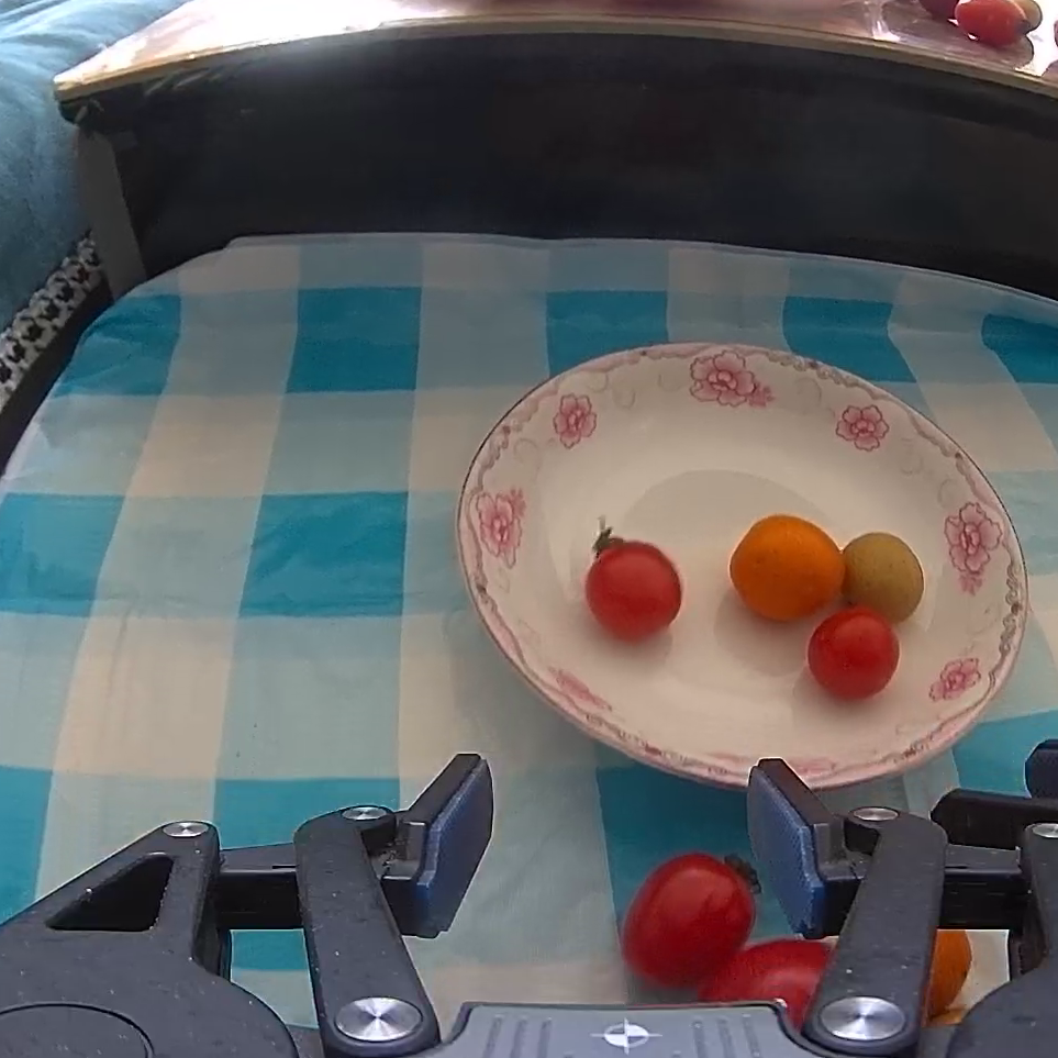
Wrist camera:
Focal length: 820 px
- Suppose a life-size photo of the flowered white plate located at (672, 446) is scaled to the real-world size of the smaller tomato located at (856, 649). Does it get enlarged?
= no
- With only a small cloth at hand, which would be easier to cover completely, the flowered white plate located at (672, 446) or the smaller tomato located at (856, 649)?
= the smaller tomato
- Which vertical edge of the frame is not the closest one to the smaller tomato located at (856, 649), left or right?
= left
